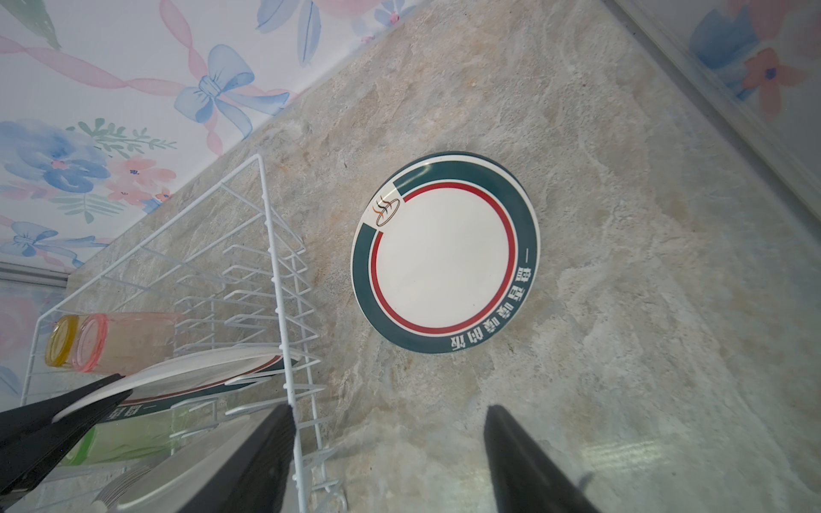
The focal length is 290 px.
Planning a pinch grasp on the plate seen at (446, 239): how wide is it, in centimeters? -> ~17.7 centimeters.
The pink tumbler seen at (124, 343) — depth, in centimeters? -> ~33.8 centimeters.
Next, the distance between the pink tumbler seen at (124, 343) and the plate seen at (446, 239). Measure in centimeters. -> ~38.7 centimeters.
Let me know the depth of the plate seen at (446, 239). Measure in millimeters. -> ~281 millimeters.
